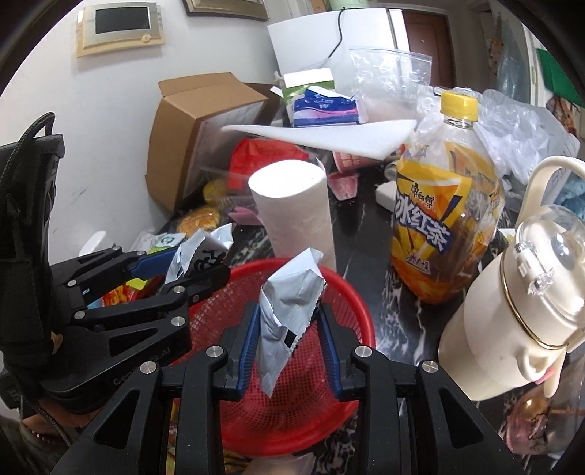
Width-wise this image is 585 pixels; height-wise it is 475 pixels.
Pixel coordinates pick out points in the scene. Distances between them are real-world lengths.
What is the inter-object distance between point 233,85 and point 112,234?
39.8 cm

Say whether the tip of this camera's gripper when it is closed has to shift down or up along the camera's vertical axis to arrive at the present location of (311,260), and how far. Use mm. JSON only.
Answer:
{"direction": "up", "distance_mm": 31}

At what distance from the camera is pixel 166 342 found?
0.082m

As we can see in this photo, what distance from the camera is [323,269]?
0.201 m

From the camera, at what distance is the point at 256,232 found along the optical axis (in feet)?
1.174

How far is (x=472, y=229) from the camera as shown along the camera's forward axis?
0.122 metres

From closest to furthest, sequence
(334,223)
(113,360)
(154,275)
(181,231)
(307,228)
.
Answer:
(113,360) → (154,275) → (307,228) → (334,223) → (181,231)

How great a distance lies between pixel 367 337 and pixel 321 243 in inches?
3.95

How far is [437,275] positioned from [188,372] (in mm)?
197

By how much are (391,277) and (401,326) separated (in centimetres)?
6.3

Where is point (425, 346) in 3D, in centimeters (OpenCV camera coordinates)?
(13.5, 9.5, 17.7)

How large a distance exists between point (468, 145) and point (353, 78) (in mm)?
398

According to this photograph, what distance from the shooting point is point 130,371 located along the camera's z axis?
66 mm

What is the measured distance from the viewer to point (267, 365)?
0.346 feet

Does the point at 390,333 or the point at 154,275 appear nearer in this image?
the point at 154,275

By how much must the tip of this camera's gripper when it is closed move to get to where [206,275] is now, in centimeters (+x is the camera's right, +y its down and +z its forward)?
(-5.4, -2.0, 1.0)

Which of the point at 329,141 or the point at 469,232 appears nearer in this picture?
the point at 469,232

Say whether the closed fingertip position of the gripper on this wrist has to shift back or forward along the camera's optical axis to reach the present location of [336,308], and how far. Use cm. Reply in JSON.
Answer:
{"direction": "forward", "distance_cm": 6.6}

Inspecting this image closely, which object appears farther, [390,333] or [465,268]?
[390,333]

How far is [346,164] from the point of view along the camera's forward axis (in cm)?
39.2

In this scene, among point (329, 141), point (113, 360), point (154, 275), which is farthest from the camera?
point (329, 141)

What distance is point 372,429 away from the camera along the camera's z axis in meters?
0.041

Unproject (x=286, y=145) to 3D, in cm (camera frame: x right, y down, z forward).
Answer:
(-0.2, -16.6, 33.1)

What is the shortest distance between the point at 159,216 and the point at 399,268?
19.56 inches

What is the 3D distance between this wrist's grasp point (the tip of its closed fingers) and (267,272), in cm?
10.1

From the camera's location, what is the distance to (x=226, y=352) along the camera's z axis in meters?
0.076

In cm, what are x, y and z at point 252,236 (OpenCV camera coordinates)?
(-5.6, -2.1, 35.4)
